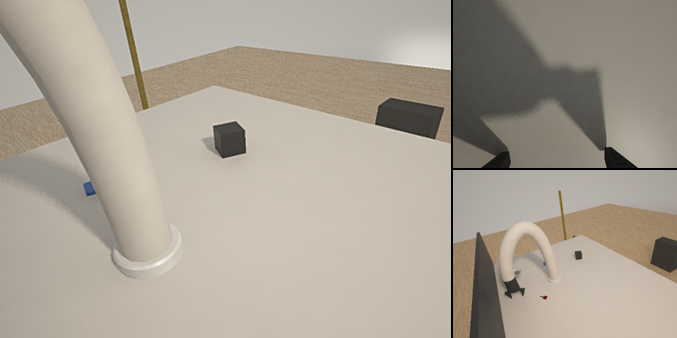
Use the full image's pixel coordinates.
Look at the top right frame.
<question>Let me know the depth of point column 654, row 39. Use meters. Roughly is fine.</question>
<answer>The depth is 0.11 meters.</answer>
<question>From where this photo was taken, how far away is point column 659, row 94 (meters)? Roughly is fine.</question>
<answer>It's about 0.12 meters away.</answer>
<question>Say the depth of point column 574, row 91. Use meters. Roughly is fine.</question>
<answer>Roughly 0.12 meters.</answer>
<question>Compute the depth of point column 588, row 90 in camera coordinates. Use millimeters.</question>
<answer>The depth is 116 millimeters.</answer>
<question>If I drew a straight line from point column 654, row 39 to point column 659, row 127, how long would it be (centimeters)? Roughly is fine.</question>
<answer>They're about 6 centimeters apart.</answer>
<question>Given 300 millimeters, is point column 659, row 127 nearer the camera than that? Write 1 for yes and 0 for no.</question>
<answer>1</answer>
